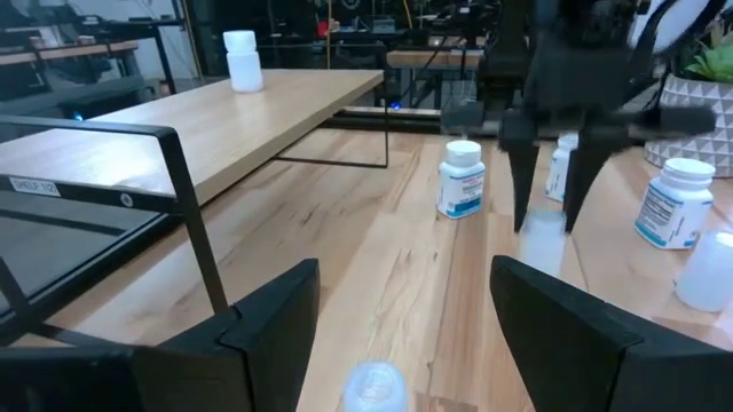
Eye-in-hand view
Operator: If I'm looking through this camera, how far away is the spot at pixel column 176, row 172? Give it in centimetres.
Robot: Roughly 17.9 cm from the viewpoint.
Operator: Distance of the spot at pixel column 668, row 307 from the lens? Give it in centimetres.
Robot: It's roughly 30.6 cm from the lens.
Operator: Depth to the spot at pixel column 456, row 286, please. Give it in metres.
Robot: Close to 0.340 m.
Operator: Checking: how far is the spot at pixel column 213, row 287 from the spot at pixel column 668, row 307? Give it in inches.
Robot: About 13.9 in.
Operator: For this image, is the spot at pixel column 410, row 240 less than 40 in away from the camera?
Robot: yes
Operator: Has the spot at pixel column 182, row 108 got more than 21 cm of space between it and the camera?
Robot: yes
